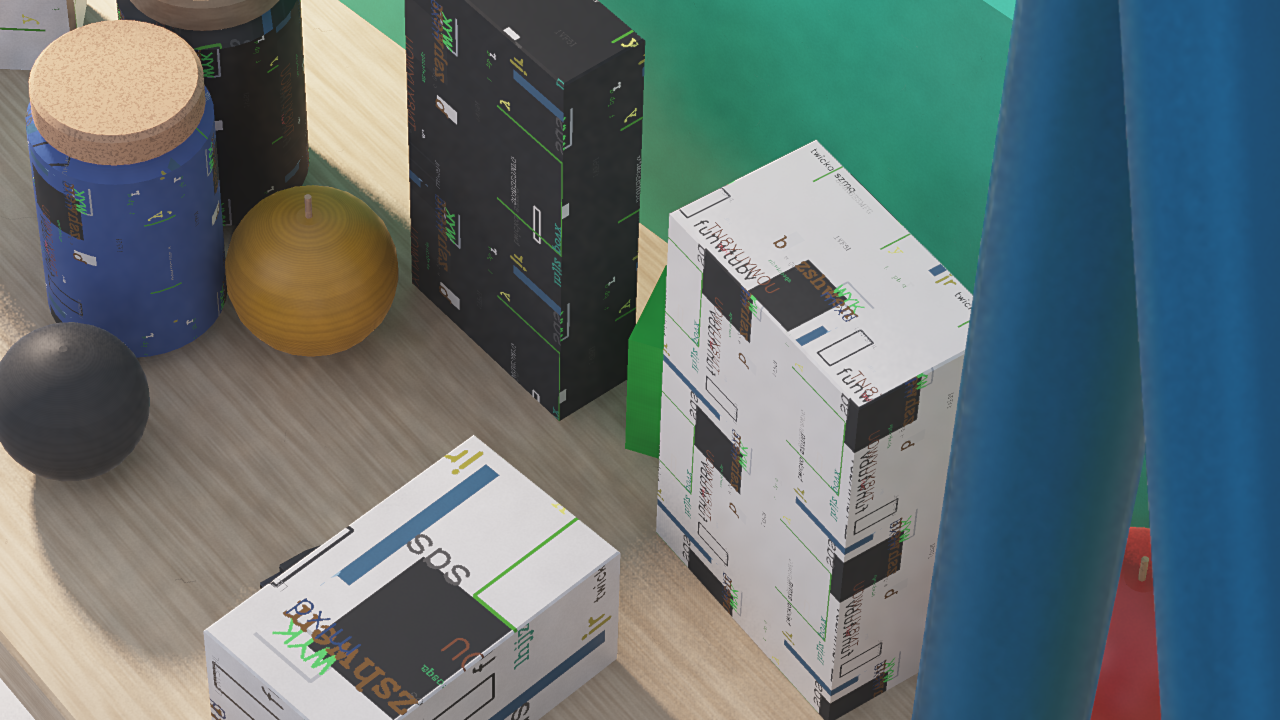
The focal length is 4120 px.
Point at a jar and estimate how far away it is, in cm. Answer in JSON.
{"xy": [127, 184], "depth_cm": 144.0}
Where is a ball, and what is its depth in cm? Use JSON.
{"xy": [71, 401], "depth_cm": 143.6}
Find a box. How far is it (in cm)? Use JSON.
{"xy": [809, 420], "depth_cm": 132.1}
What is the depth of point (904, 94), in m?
1.395
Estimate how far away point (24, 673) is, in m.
1.426
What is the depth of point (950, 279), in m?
1.325
